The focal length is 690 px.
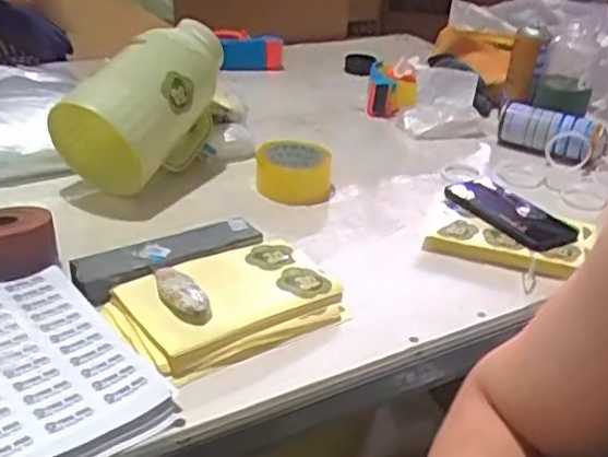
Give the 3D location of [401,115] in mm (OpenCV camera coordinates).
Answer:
(164, -190, 1148)

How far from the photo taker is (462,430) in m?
0.409

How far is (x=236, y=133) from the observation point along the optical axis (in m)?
1.005

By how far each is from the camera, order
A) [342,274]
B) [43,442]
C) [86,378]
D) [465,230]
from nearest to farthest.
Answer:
[43,442]
[86,378]
[342,274]
[465,230]

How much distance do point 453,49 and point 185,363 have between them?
3.182 feet

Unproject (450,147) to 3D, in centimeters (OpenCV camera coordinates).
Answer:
(23.9, -13.3, 111.2)

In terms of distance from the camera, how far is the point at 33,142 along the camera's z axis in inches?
36.54

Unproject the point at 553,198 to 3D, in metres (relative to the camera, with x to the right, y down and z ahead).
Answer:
(0.362, -0.043, 0.980)

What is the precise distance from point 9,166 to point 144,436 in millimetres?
523

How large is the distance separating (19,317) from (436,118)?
72.5 centimetres

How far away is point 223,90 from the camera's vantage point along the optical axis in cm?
109.3

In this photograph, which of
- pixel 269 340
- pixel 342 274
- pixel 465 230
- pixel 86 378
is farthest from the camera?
pixel 465 230

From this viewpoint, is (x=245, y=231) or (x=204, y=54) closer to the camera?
(x=245, y=231)

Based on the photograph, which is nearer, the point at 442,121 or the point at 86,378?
the point at 86,378

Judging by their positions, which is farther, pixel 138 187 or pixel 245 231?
pixel 138 187

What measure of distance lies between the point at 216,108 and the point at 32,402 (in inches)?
20.54

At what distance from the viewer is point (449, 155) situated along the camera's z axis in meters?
1.096

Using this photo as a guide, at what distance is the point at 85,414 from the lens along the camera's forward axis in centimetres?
54.1

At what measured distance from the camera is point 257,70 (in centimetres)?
128.7

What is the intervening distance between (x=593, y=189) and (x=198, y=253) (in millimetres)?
585

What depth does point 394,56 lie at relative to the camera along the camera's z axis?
5.507 ft

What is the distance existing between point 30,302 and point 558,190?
722 mm

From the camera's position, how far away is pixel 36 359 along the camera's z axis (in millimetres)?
592
